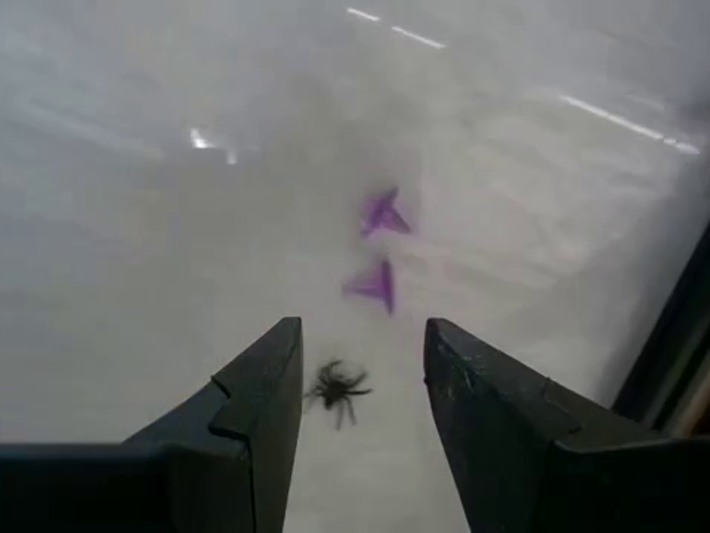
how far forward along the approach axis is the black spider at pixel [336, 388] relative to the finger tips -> ~3.7in
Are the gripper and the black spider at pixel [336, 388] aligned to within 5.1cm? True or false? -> false
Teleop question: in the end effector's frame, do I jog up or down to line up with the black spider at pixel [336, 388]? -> down
